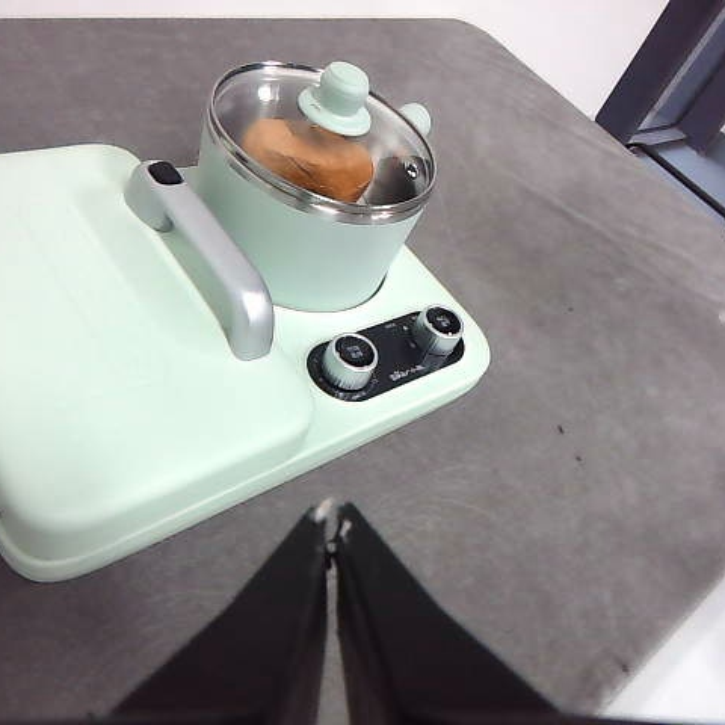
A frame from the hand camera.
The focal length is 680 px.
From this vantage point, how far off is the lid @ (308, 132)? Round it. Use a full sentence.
The distance between the lens and the lid @ (308, 132) is 0.45 m.

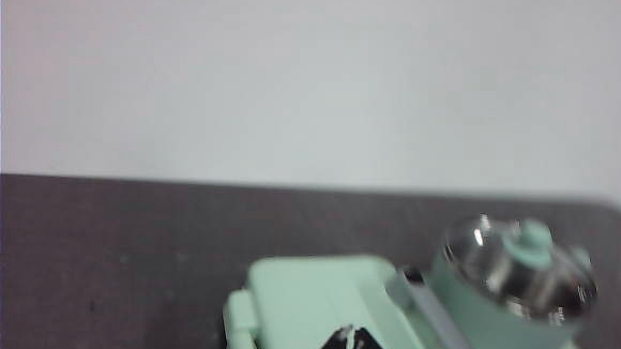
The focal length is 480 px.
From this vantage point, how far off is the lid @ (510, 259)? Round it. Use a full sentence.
The distance between the lens and the lid @ (510, 259) is 0.48 m.

